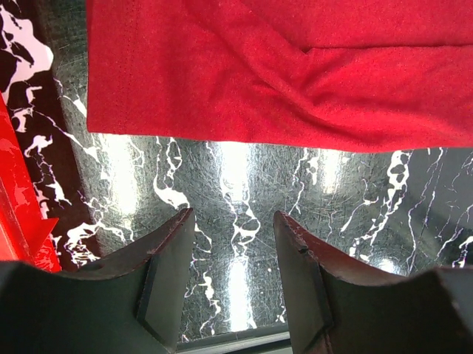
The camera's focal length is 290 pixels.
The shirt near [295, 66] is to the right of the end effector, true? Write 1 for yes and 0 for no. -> 1
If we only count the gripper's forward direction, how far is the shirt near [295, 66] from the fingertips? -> 4.8 inches.
